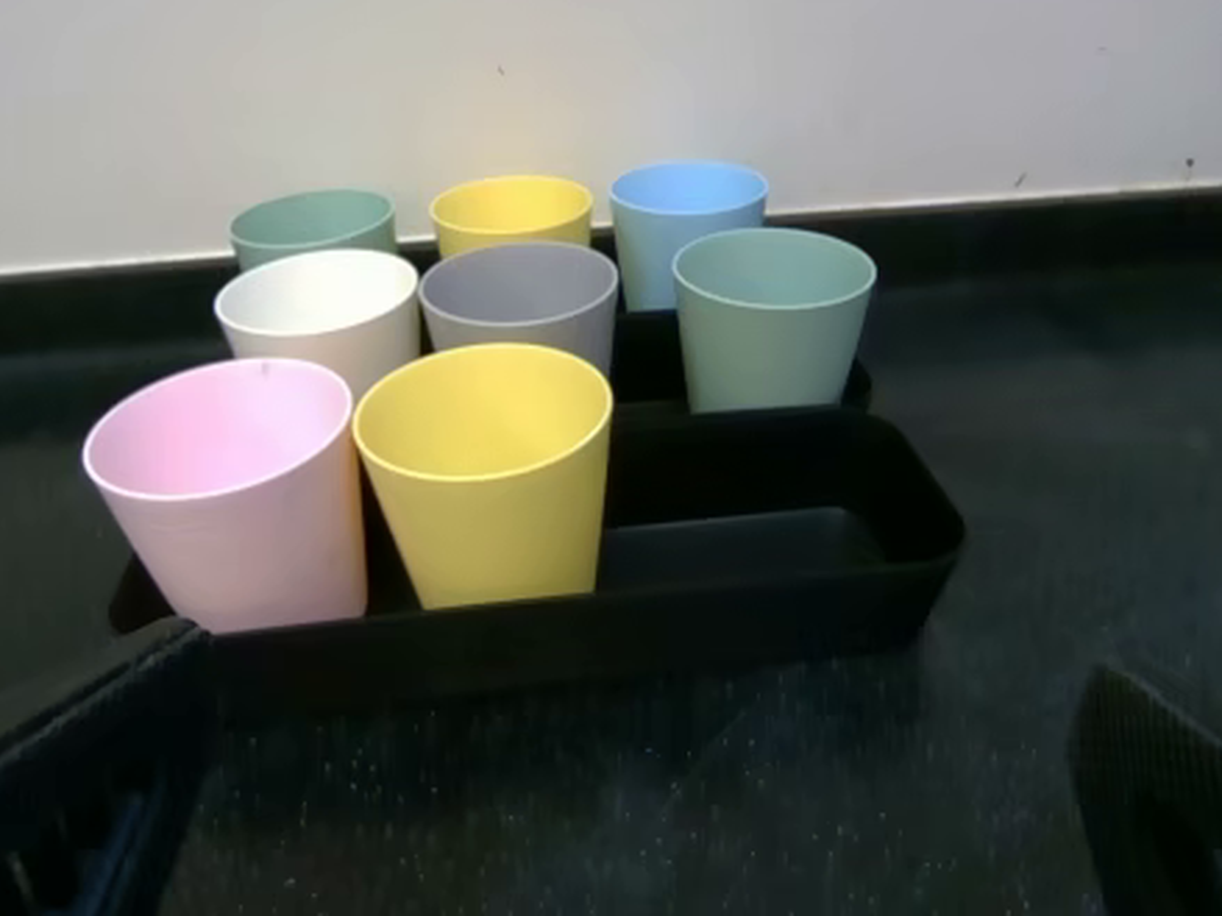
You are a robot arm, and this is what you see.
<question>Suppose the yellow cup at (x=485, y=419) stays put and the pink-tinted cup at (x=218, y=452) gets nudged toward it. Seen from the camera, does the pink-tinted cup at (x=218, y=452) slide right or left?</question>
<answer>Right</answer>
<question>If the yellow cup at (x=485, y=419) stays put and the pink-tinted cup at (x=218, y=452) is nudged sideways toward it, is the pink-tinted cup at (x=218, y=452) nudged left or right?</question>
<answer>Right</answer>
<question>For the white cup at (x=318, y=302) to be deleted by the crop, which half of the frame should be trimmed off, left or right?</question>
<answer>Left</answer>
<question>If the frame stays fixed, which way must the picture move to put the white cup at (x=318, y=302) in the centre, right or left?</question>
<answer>Right</answer>
